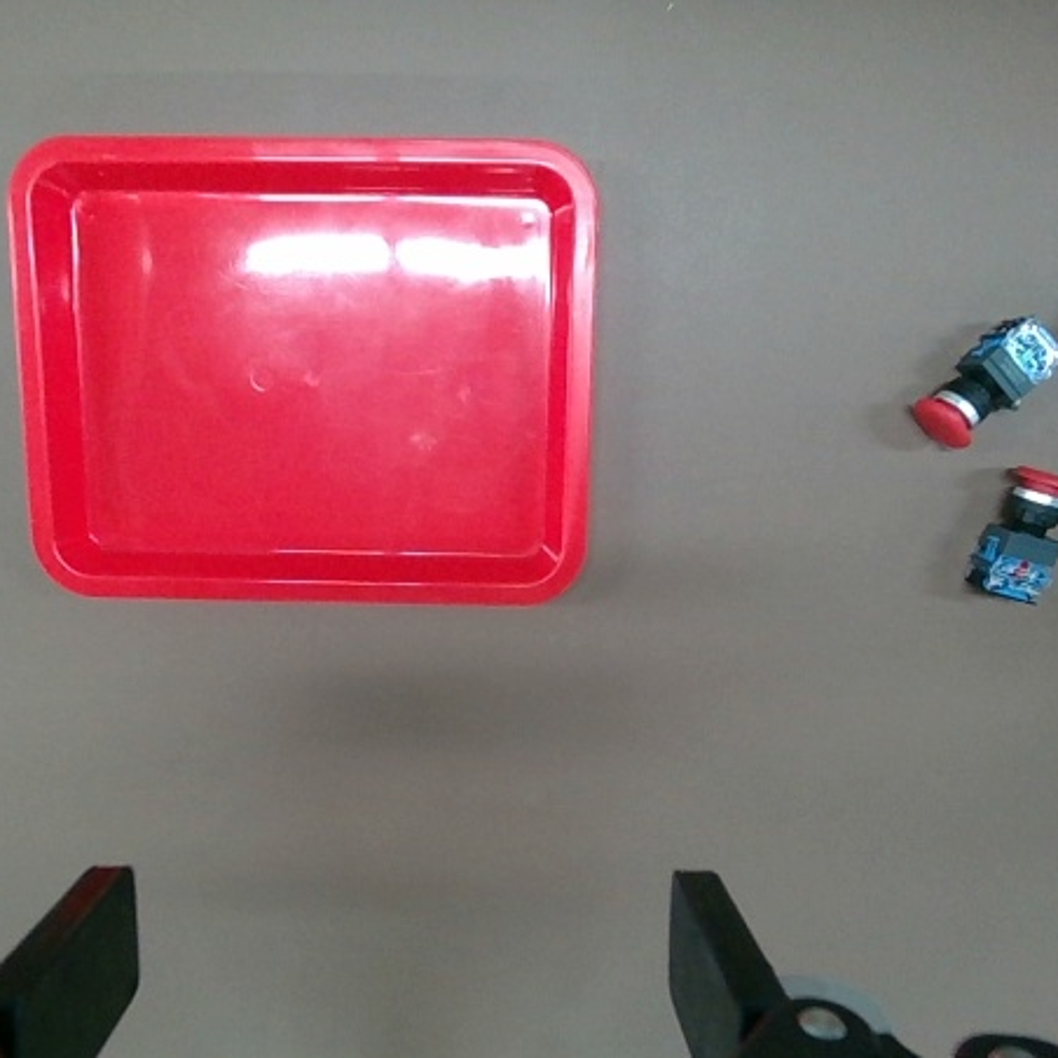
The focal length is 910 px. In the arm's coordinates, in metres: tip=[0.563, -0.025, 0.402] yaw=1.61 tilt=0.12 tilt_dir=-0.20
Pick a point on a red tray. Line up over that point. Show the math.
Red tray: at (307, 354)
Going straight down, the gripper lands at: (466, 509)
Offset right in the picture ≈ -0.094 m
Offset up in the picture ≈ 0.097 m
Picture right, in the arm's axes = (cos(yaw), sin(yaw)) = (cos(1.61), sin(1.61)) = (-0.039, 0.999)
Picture up, in the arm's axes = (-sin(yaw), cos(yaw)) = (-0.999, -0.039)
Move = offset right * picture right + offset up * picture up = -0.094 * (-0.039, 0.999) + 0.097 * (-0.999, -0.039) = (-0.093, -0.098) m
Goal = tip + move = (0.563, -0.025) + (-0.093, -0.098) = (0.470, -0.123) m
Length of the move = sqrt((-0.093)^2 + (-0.098)^2) = 0.135 m
Lined up to begin with (within 0.02 m)? 0.135 >= 0.02, so no
